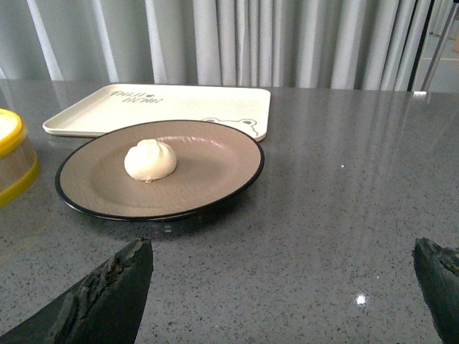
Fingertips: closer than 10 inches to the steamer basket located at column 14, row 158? No
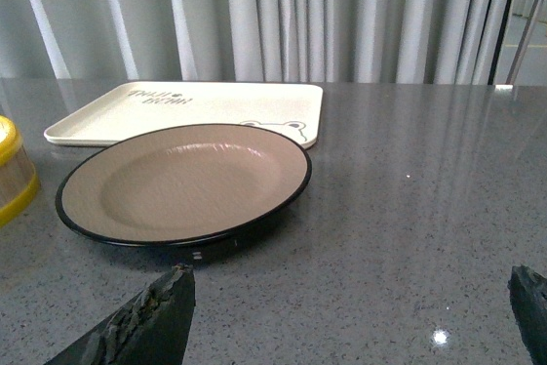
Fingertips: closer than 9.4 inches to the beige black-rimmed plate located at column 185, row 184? No
